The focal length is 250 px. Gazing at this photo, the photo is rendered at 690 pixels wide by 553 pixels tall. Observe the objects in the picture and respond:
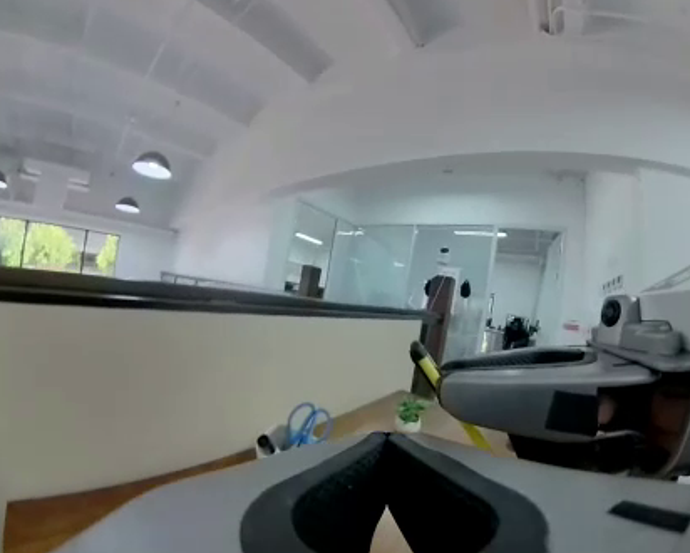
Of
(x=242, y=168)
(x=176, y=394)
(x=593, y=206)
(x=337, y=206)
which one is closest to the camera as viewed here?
(x=176, y=394)

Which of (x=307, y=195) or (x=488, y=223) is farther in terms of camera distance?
(x=307, y=195)

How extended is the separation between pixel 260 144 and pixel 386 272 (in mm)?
2663

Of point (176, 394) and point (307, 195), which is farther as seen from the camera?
point (307, 195)

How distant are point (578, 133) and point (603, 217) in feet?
3.691

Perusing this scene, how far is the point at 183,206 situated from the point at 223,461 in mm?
5619

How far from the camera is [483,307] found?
307.9 centimetres

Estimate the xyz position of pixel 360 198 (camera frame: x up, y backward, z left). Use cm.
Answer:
(137.5, -442.1, -26.0)

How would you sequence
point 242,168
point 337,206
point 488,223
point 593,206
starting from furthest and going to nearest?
point 337,206 > point 242,168 > point 488,223 > point 593,206

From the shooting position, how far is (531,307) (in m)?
3.313

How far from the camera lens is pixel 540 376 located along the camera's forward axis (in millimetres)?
85

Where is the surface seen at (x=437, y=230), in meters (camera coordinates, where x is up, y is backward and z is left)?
(0.718, -3.634, -1.376)

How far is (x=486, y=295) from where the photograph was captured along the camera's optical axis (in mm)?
3073

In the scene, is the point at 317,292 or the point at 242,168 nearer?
the point at 317,292

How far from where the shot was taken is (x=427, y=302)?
5.443 feet

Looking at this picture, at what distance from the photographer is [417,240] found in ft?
12.493

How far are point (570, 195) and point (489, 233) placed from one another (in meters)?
1.208

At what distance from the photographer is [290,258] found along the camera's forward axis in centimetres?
377.2

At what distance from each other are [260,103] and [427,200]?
9.368 feet

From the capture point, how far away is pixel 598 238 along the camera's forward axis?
1774 mm

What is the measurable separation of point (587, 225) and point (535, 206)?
708 mm

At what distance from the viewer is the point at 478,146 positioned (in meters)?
1.554

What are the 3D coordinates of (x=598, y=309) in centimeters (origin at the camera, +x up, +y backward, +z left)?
(-21.5, -152.0, -215.9)
